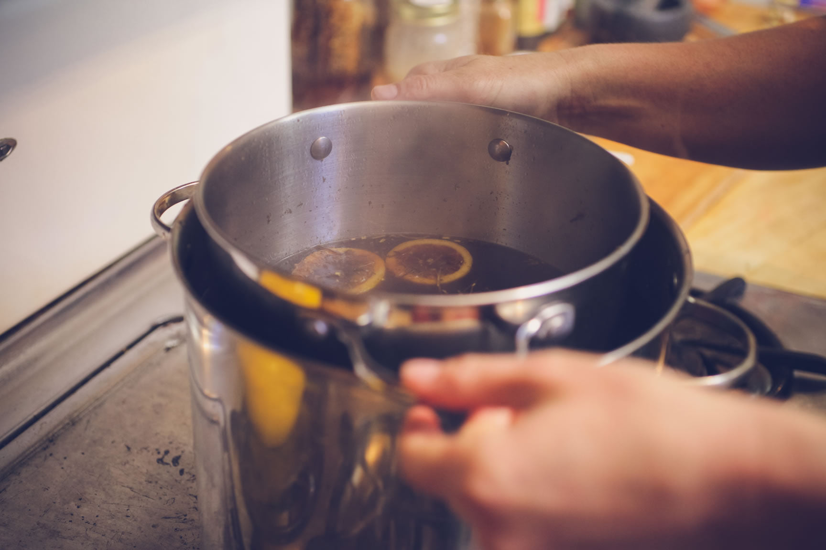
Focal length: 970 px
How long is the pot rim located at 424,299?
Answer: The physical length of the pot rim located at 424,299 comes to roughly 22.6 cm.
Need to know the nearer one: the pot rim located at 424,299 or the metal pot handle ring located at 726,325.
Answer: Between the pot rim located at 424,299 and the metal pot handle ring located at 726,325, the one more in the foreground is the pot rim.
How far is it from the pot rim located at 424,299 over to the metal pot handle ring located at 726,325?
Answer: The pot rim located at 424,299 and the metal pot handle ring located at 726,325 are 24.8 cm apart.
